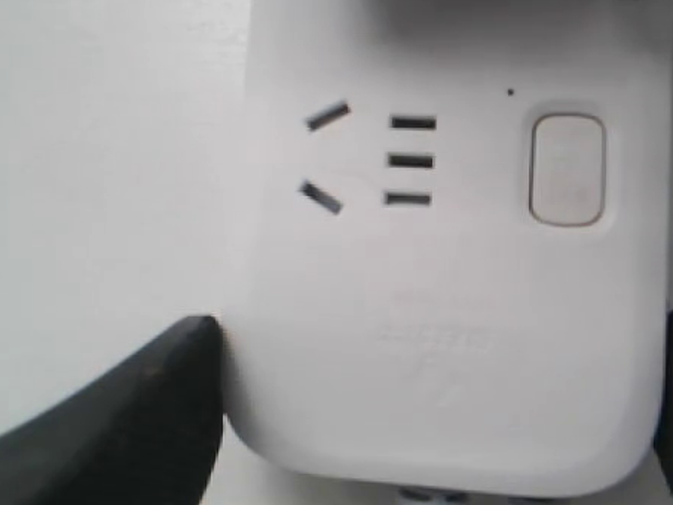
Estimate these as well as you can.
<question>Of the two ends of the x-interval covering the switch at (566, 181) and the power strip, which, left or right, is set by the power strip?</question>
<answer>left</answer>
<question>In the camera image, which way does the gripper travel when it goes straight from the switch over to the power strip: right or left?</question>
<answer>left</answer>
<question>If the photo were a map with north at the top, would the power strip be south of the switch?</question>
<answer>yes</answer>
